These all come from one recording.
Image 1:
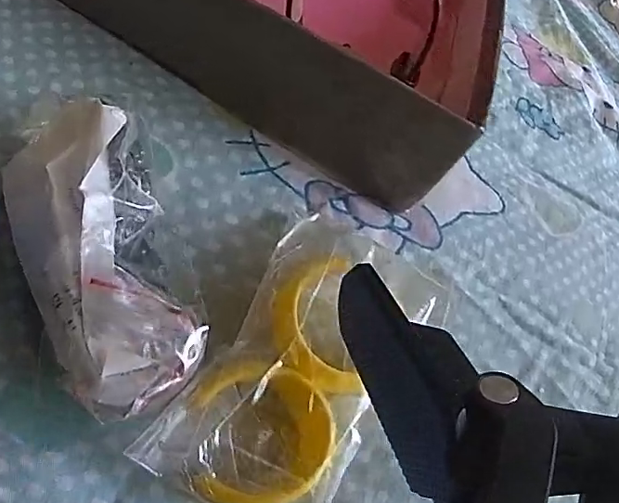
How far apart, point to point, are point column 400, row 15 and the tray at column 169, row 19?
12.6 centimetres
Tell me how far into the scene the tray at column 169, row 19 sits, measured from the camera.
15.3 centimetres
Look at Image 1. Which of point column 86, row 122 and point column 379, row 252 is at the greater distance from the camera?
point column 379, row 252
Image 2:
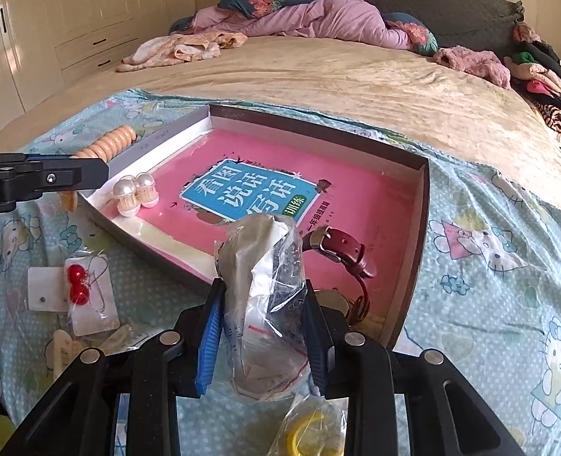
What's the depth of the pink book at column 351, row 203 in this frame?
25.2 centimetres
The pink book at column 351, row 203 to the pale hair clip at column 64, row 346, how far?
27.1 centimetres
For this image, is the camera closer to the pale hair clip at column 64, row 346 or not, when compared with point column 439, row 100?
yes
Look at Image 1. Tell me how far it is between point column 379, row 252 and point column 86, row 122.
8.9 centimetres
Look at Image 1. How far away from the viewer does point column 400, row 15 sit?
24.0 centimetres
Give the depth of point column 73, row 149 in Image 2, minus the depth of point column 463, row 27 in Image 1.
8.4 centimetres
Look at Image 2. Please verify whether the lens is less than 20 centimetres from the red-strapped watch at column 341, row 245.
yes
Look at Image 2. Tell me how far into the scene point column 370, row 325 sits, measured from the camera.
16.8 centimetres
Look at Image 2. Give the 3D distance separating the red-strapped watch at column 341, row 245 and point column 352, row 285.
7.7 centimetres
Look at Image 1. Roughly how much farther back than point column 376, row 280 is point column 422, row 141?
5.0 centimetres
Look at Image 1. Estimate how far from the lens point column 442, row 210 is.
19.1 centimetres
